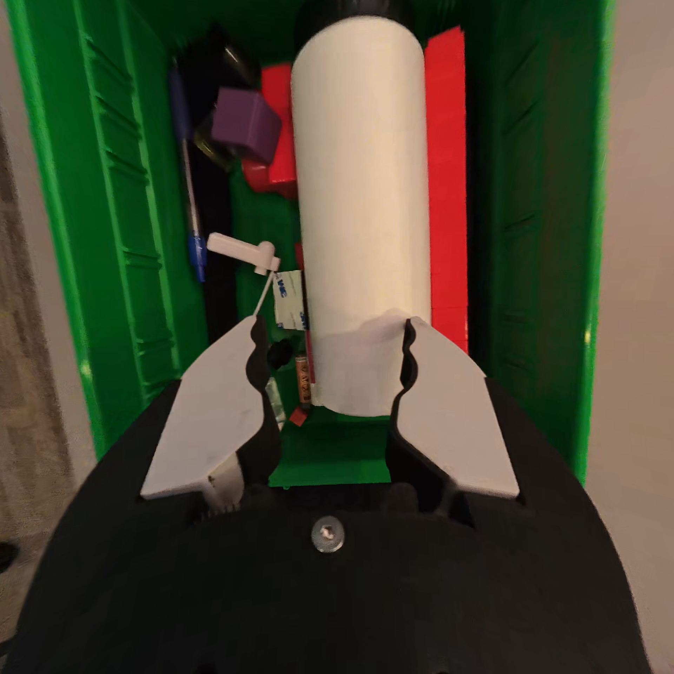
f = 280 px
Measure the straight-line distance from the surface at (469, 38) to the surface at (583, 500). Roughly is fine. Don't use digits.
Twenty-three centimetres.
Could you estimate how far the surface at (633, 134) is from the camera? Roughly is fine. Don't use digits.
Nineteen centimetres.
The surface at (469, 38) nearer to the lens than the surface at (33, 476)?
Yes.
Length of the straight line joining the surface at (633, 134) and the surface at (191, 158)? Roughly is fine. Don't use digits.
Twenty-nine centimetres.
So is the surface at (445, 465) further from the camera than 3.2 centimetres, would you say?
Yes.
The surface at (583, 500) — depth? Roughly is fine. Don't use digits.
Six centimetres.
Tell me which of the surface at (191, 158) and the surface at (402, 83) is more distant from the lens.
The surface at (191, 158).
